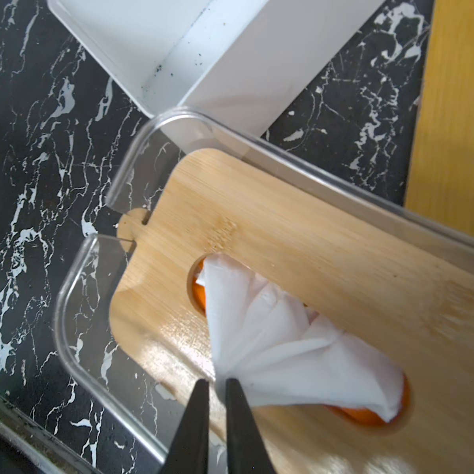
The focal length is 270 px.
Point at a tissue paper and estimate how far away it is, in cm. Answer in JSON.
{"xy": [296, 361], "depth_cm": 10.2}
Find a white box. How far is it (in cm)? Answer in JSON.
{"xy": [230, 58], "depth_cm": 12.7}
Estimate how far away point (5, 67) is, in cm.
31.7
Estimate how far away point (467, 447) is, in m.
0.094
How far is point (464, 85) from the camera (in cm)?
17.3
